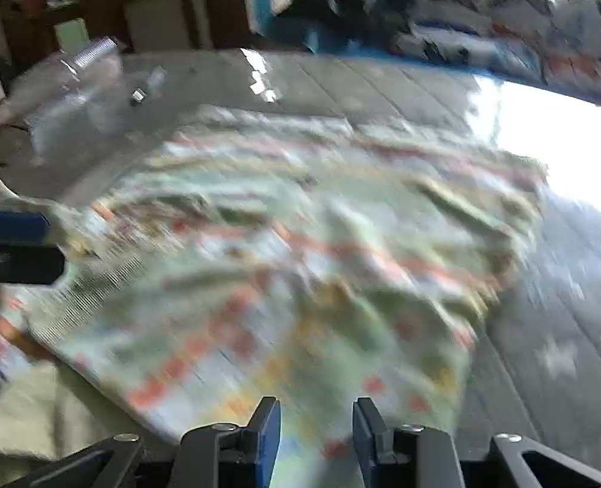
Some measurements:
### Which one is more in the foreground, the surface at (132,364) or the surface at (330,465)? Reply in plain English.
Closer: the surface at (330,465)

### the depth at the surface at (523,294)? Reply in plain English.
That's 22.9 cm.

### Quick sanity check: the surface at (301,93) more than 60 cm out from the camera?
no

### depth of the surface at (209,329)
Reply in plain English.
Estimated at 21.7 cm.

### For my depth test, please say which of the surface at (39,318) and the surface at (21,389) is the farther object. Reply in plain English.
The surface at (39,318) is farther.

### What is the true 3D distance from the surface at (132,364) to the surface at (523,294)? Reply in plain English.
Straight line: 21.3 cm.

